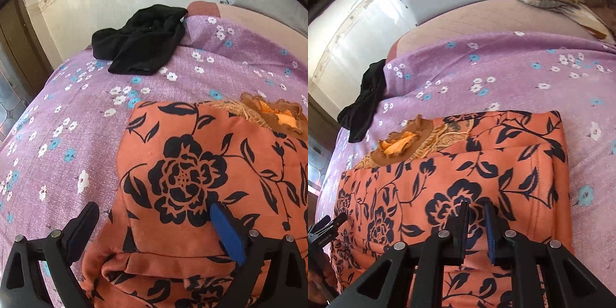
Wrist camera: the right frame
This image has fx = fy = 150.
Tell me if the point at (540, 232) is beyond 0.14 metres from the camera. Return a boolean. false
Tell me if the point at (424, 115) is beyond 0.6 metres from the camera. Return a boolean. false
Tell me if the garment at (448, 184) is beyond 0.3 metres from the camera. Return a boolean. false
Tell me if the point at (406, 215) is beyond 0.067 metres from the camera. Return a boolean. true
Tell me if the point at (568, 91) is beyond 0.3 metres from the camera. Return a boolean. false
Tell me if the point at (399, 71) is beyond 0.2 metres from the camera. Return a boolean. true
